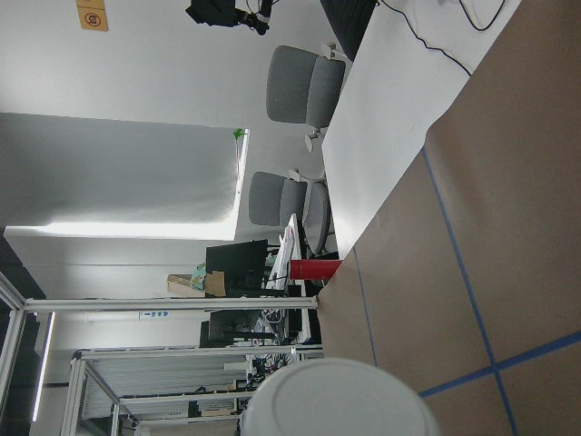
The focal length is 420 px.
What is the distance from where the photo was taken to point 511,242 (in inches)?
21.96

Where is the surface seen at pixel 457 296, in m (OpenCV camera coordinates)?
(0.265, 0.128, 0.672)

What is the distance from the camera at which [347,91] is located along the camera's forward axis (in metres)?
1.502

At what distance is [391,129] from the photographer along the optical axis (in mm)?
1153

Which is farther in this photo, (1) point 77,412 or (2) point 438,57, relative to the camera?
(1) point 77,412

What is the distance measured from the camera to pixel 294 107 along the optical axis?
2536 millimetres

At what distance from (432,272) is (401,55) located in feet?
2.083

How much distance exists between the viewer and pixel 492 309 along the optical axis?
590mm

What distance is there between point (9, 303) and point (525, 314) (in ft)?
4.209

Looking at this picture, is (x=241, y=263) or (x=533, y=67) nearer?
(x=533, y=67)

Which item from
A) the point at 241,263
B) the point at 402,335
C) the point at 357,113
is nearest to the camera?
the point at 402,335

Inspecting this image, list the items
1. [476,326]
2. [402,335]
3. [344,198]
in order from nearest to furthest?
[476,326]
[402,335]
[344,198]

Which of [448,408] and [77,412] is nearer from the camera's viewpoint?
[448,408]

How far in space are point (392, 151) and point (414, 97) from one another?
0.161m

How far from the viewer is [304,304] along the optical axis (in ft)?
4.627

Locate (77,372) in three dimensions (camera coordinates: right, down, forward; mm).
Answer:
(-888, 649, 1739)

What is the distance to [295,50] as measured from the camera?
236.9 cm

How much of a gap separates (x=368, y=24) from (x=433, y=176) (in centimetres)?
78.6

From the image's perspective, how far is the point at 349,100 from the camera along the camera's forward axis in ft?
4.853

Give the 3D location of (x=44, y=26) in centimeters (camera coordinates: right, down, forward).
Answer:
(-149.9, -114.9, 252.9)

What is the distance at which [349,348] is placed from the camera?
1130mm

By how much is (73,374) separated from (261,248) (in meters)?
1.028

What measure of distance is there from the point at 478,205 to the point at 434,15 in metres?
0.552
